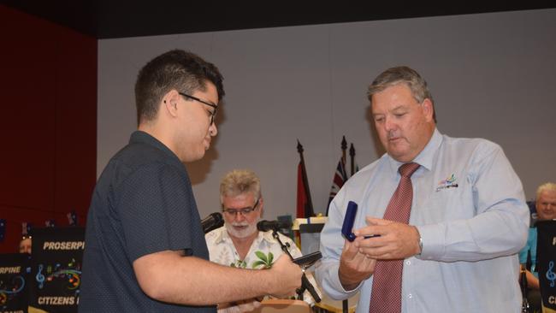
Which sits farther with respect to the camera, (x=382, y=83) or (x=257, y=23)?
(x=257, y=23)

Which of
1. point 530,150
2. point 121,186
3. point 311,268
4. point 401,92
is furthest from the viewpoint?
point 530,150

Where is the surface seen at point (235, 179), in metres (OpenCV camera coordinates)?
(-0.31, 0.17, 4.75)

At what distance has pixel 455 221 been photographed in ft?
7.32

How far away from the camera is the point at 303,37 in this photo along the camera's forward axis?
8.54m

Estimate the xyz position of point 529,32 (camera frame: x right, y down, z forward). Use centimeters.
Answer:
(319, -157, 818)

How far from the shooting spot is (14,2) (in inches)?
275

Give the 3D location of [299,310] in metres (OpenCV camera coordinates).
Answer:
(0.11, 0.80, 3.36)

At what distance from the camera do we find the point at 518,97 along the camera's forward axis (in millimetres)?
8086

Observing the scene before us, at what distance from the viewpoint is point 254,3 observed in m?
7.77

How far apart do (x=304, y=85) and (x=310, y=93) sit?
127mm

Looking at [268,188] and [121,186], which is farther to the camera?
[268,188]

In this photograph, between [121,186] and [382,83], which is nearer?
[121,186]

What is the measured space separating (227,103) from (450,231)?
6610 millimetres

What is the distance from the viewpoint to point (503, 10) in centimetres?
823

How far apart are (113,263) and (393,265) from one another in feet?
3.67

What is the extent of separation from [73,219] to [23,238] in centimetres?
96

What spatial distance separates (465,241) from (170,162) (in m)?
1.03

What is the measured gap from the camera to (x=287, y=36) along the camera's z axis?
338 inches

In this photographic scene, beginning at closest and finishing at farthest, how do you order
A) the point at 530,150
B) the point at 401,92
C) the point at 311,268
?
the point at 401,92, the point at 311,268, the point at 530,150

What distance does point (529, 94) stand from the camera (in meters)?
8.08

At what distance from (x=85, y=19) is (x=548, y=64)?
582cm

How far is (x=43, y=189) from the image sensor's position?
743 cm
